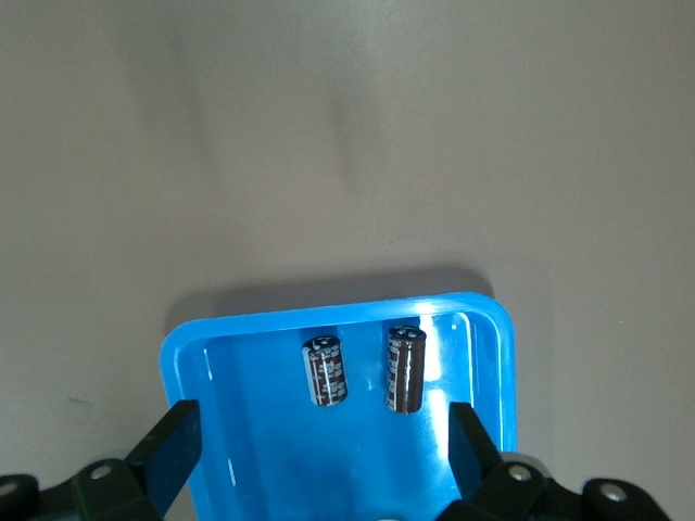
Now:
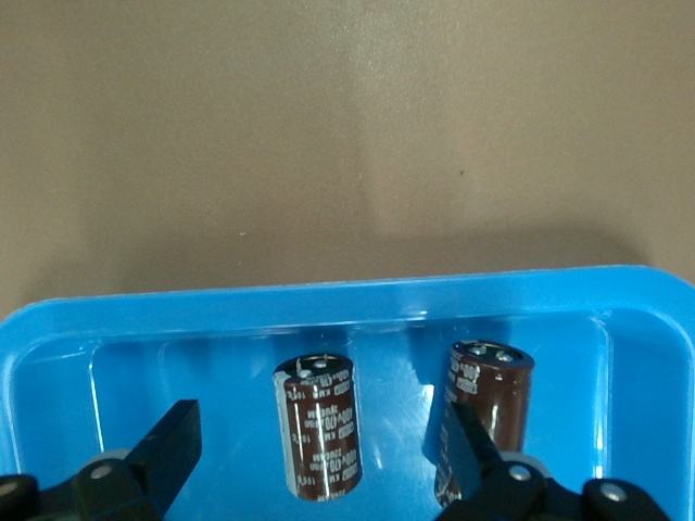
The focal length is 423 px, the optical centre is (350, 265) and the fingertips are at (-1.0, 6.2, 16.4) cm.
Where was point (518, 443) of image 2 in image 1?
[421, 375]
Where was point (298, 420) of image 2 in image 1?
[315, 369]
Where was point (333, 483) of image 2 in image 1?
[333, 397]
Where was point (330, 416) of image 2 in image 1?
[330, 366]
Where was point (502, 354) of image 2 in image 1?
[411, 333]
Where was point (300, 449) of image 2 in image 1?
[317, 383]
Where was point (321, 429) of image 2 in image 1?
[326, 373]
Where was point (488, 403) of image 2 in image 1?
[405, 357]
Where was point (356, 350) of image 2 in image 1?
[342, 333]
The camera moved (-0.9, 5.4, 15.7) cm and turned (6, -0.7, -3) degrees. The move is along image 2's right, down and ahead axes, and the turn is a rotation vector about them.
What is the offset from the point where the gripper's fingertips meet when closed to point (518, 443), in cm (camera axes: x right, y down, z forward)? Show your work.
Same point in image 1: (421, 375)
Lens distortion: small
Corrected for the turn = (421, 375) rotated by (-6, 0.7, 3) degrees = (422, 428)
Parallax in x = 422 − 518 = -96 px
Pixels from centre = 422 − 350 = 72 px
Depth = (focal length × move right − pixels from centre × move ahead) / parallax = (423 × (-0.9) − 72 × 15.7) / (-96) = (-380.7 − 1130.4) / (-96) = -1511.1 / (-96) = 15.7 cm
Right of the camera = (x − centre x) × depth / focal length = (518 − 350) × 15.7 / 423 = 6.2 cm
Down from the camera = (y − centre y) × depth / focal length = (443 − 265) × 15.7 / 423 = 6.6 cm
Offset = (right, down, depth) − fingertips = (6.2, 6.6, 15.7) − (-1.0, 6.2, 16.4) = (7.2, 0.4, -0.7) cm
Between the fingers? no
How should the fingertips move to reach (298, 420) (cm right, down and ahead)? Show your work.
Same point in image 1: (315, 369)
Lens distortion: small
Corrected for the turn = (315, 369) rotated by (-6, 0.7, 3) degrees = (312, 415)
Parallax in x = 312 − 298 = 14 px
Pixels from centre = 312 − 350 = -38 px
Depth = (focal length × move right − pixels from centre × move ahead) / parallax = (423 × (-0.9) − (-38) × 15.7) / 14 = (-380.7 − (-596.6)) / 14 = 215.9 / 14 = 15.4 cm
Right of the camera = (x − centre x) × depth / focal length = (298 − 350) × 15.4 / 423 = -1.9 cm
Down from the camera = (y − centre y) × depth / focal length = (420 − 265) × 15.4 / 423 = 5.6 cm
Offset = (right, down, depth) − fingertips = (-1.9, 5.6, 15.4) − (-1.0, 6.2, 16.4) = (-0.9, -0.6, -1.0) cm
Between the fingers? yes
